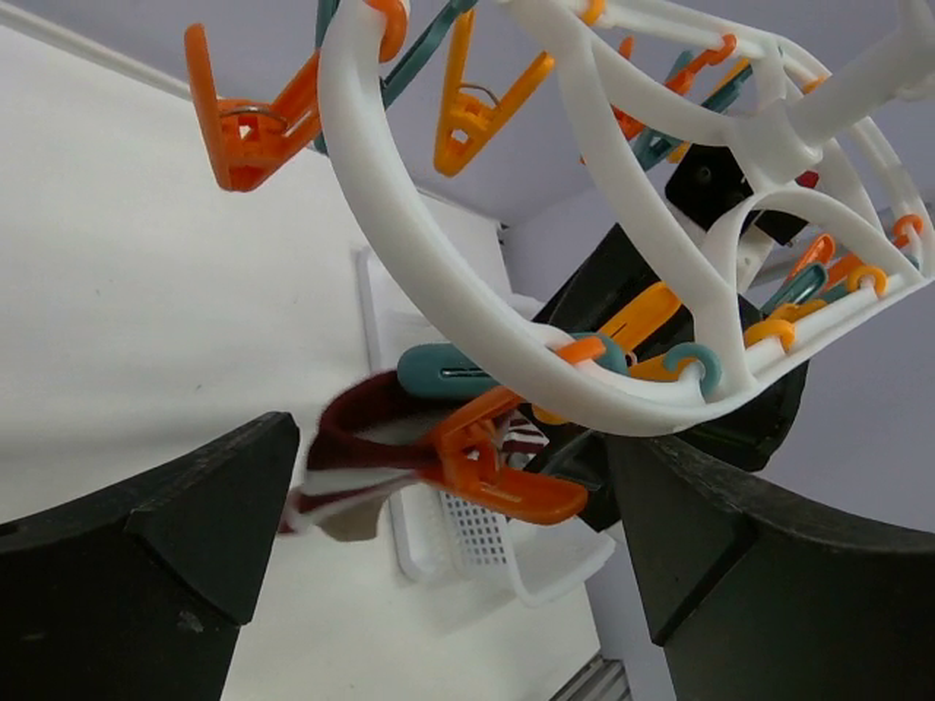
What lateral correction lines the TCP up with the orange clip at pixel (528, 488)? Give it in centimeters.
right 2.0
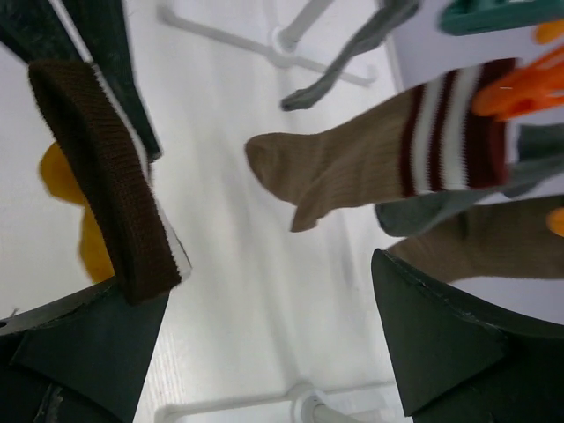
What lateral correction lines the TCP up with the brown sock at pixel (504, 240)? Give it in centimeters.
right 21.4
